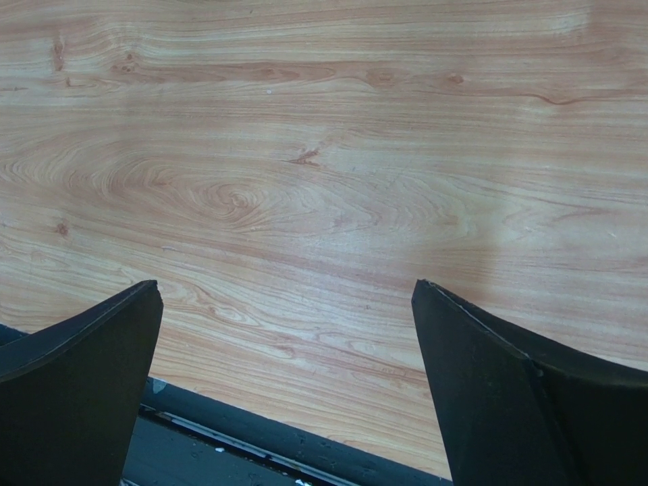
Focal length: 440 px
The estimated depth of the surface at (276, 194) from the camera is 0.33 meters.
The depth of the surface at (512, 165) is 0.28 meters.
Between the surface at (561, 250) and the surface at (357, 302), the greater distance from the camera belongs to the surface at (357, 302).
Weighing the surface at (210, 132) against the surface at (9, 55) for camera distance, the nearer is the surface at (210, 132).
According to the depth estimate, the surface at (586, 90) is 0.26 meters from the camera.
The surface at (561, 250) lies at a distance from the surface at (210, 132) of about 0.26 meters.
